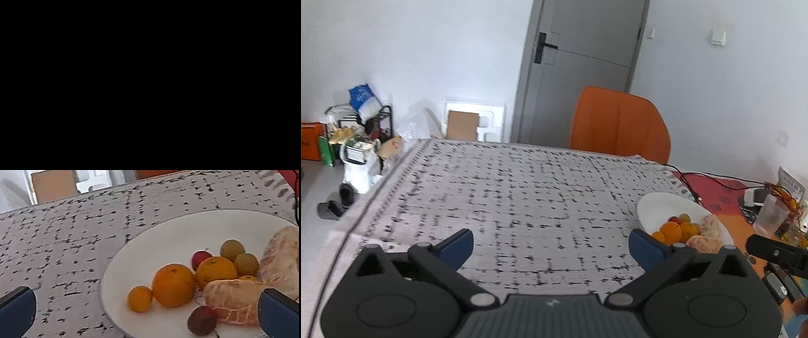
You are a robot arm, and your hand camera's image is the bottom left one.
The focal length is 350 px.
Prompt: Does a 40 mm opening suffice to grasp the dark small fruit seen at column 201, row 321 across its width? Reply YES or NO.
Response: YES

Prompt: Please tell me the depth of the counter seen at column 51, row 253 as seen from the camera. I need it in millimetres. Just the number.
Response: 468

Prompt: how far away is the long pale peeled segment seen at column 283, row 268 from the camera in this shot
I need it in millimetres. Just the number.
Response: 296

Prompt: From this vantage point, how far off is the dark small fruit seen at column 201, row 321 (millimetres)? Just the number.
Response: 275

